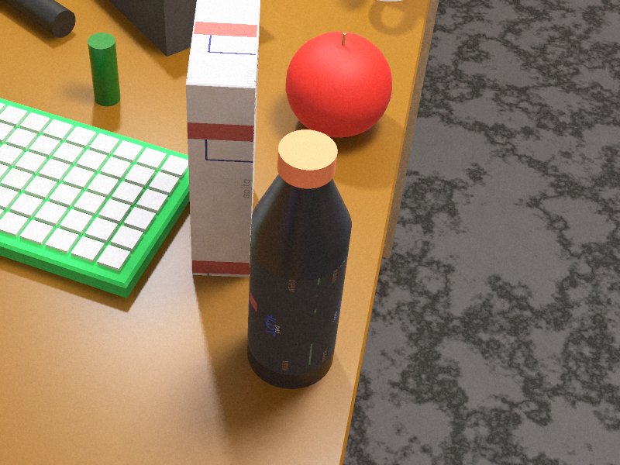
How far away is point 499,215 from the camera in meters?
1.882

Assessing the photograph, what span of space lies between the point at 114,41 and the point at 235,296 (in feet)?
0.742

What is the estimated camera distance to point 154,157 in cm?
72.1

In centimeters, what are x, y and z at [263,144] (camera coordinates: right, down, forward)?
(-3.5, -6.7, 76.3)

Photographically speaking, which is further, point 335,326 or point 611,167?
point 611,167

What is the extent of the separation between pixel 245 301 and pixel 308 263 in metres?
0.140

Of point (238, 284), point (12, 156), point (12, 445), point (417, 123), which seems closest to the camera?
point (12, 445)

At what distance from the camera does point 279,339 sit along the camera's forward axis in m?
0.579

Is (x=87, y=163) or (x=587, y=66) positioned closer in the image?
(x=87, y=163)

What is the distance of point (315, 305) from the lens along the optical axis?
1.828 feet

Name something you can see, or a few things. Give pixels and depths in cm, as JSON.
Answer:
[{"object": "cylinder", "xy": [104, 69], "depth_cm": 75.4}, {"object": "bottle", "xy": [297, 265], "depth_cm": 52.9}]

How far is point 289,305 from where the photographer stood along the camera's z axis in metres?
0.554

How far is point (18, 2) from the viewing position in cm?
83.5

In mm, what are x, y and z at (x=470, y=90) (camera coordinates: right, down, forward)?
(343, -303, 2129)

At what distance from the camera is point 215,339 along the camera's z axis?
63.6 cm

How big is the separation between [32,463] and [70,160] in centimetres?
23.3

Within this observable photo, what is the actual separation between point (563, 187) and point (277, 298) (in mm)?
1487

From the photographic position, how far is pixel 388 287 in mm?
1744
